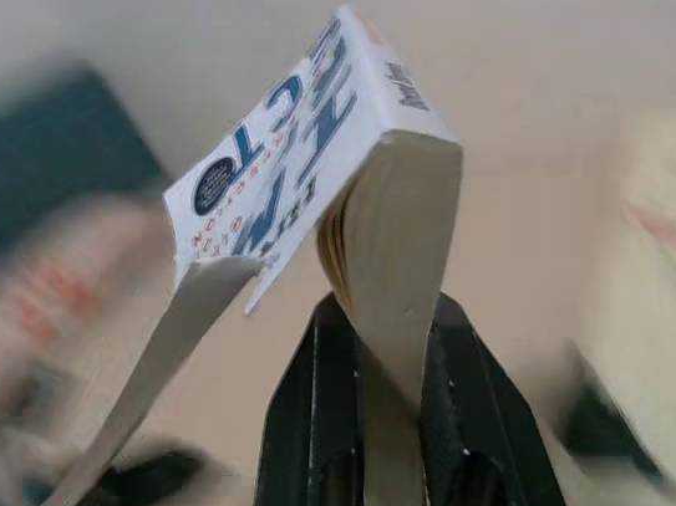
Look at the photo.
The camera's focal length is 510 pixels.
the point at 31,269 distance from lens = 105.2 cm
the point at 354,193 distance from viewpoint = 6.4 cm
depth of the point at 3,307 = 97.7 cm
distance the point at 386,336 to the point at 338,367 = 0.8 cm
